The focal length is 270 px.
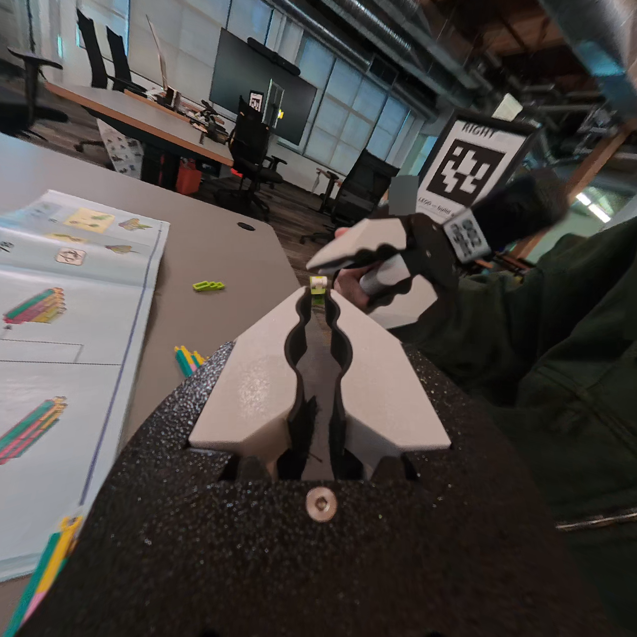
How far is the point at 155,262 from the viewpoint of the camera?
0.845 ft

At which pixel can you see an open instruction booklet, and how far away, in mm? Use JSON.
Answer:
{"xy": [69, 310], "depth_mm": 186}

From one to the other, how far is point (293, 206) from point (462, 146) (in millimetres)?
4223

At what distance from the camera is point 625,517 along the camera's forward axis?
0.532ft

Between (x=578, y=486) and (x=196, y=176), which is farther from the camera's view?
(x=196, y=176)

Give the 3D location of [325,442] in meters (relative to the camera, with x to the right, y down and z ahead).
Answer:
(0.005, 0.089, 0.191)

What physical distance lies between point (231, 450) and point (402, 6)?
5439 mm

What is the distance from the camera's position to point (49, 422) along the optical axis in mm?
133

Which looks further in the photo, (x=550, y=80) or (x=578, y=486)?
(x=550, y=80)

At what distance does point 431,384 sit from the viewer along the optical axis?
0.262 feet

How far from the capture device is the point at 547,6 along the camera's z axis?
2219 mm

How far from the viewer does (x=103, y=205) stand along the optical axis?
0.350 meters

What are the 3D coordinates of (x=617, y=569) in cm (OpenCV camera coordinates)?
(17.3, 14.5, 15.5)

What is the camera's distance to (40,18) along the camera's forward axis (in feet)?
13.723

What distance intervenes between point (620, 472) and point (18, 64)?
7386 millimetres

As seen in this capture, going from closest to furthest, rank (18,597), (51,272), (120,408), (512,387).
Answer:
(18,597) → (120,408) → (51,272) → (512,387)

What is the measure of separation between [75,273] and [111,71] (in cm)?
702.4

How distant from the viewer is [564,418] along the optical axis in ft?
0.668
